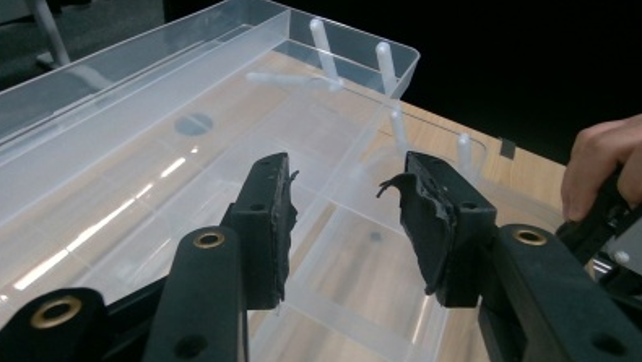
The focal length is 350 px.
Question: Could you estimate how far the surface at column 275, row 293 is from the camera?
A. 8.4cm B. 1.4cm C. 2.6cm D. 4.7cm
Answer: A.

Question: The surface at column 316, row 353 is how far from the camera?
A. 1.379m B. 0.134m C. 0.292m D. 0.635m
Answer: C.

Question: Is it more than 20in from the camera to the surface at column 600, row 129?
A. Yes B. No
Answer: B.

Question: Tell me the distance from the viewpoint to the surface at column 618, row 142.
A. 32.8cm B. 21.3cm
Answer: B.

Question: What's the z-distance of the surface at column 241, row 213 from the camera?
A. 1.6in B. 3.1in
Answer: B.

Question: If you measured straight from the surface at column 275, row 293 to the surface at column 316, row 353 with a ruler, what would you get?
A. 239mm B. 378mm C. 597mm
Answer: A.

